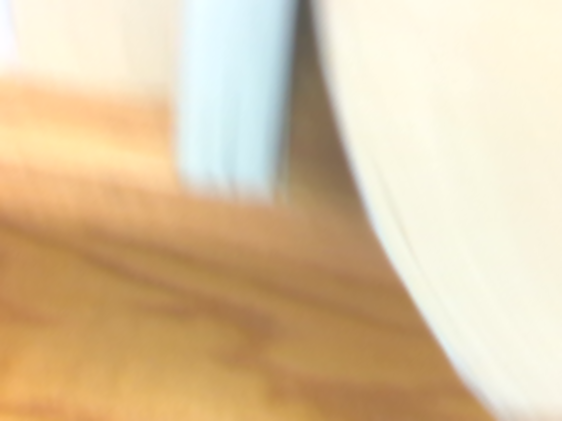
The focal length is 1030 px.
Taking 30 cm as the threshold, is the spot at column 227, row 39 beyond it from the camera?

nope

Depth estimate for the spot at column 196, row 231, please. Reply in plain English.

I'd estimate 21.8 cm.

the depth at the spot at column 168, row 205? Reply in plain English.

It's 21.4 cm away.

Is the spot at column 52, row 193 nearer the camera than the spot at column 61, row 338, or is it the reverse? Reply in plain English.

The spot at column 52, row 193, by the look of it.

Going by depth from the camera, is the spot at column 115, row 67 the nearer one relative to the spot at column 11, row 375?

yep

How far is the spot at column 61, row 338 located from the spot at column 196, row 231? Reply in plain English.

Estimated: 38.7 cm.

